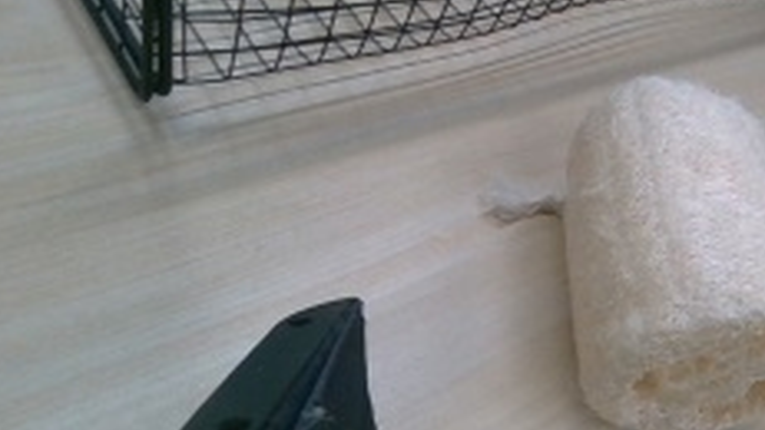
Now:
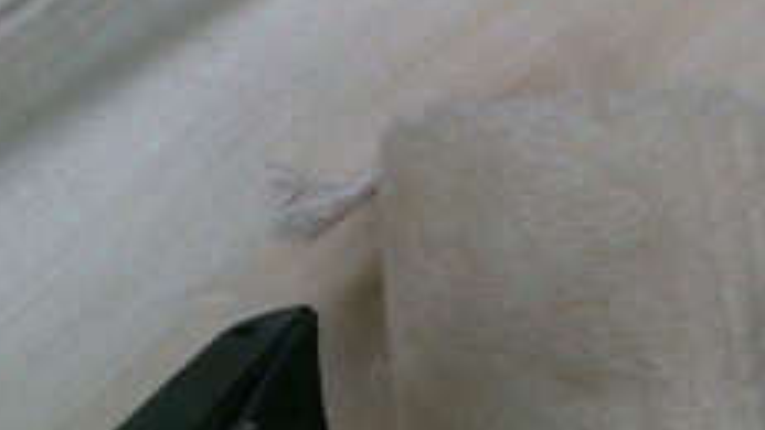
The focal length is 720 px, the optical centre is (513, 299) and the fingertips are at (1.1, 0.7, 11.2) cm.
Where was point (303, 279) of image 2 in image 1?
[494, 242]
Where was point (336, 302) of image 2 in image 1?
[513, 260]
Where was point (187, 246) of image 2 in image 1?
[435, 208]
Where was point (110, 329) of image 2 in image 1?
[383, 235]
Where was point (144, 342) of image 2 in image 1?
[398, 247]
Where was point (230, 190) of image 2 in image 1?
[461, 190]
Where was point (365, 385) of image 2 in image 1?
[534, 303]
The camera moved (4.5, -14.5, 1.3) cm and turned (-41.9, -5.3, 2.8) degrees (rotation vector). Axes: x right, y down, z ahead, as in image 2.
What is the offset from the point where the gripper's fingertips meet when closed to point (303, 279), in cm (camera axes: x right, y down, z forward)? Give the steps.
In image 1: (494, 242)
Lens distortion: small
Without the rotation = (494, 242) rotated by (41.9, 5.3, -2.8) degrees = (549, -459)
Disparity in y = -459 - 279 = -738 px
Pixels from centre = -459 - 299 = -758 px
Depth = (focal length × move down - pixels from centre × move ahead) / disparity = (720 × (-14.5) - (-758) × 1.3) / (-738) = (-10440 - (-985.4)) / (-738) = -9454.6 / (-738) = 12.8 cm
Right of the camera = (x - centre x) × depth / focal length = (303 - 513) × 12.8 / 720 = -3.7 cm
Down from the camera = (y - centre y) × depth / focal length = (279 - 299) × 12.8 / 720 = -0.4 cm
Offset = (right, down, depth) - fingertips = (-3.7, -0.4, 12.8) - (1.1, 0.7, 11.2) = (-4.8, -1.1, 1.6) cm
Is that point where the fingertips would close? no
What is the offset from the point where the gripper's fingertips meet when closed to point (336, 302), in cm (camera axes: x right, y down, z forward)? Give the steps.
In image 1: (513, 260)
Lens distortion: small
Without the rotation = (513, 260) rotated by (41.9, 5.3, -2.8) degrees = (577, -426)
Disparity in y = -426 - 302 = -728 px
Pixels from centre = -426 - 299 = -725 px
Depth = (focal length × move down - pixels from centre × move ahead) / disparity = (720 × (-14.5) - (-725) × 1.3) / (-728) = (-10440 - (-942.5)) / (-728) = -9497.5 / (-728) = 13.0 cm
Right of the camera = (x - centre x) × depth / focal length = (336 - 513) × 13.0 / 720 = -3.2 cm
Down from the camera = (y - centre y) × depth / focal length = (302 - 299) × 13.0 / 720 = 0.1 cm
Offset = (right, down, depth) - fingertips = (-3.2, 0.1, 13.0) - (1.1, 0.7, 11.2) = (-4.3, -0.6, 1.8) cm
Is that point where the fingertips would close? no
